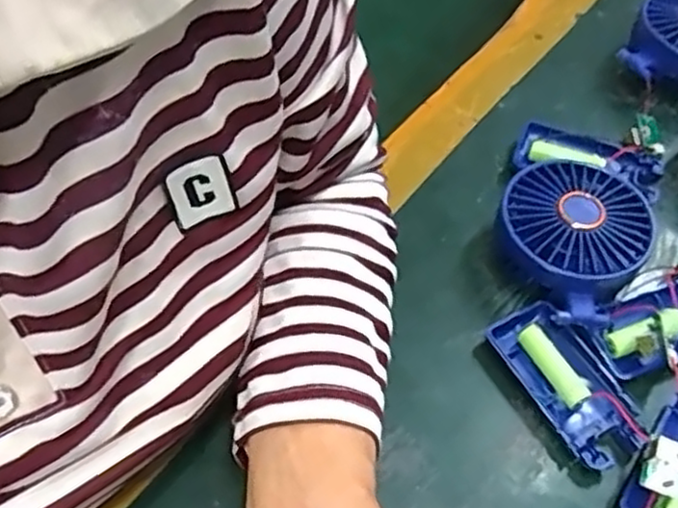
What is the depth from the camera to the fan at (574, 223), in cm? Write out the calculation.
Opposite edges: (607, 143), (563, 310)
Physical size across the line of sight ≈ 10.4 cm
Apparent size = √((607 - 563)² + (310 - 143)²) = 173 px
Focal length ≈ 730 px
Distance = focal length × physical size / apparent size = 730 × 10.4 / 173 = 43.9 cm
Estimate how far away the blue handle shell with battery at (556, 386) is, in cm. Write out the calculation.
Opposite edges: (520, 310), (629, 454)
Physical size across the line of sight ≈ 9.7 cm
Apparent size = √((629 - 520)² + (454 - 310)²) = 181 px
Distance = focal length × physical size / apparent size = 730 × 9.7 / 181 = 39.1 cm
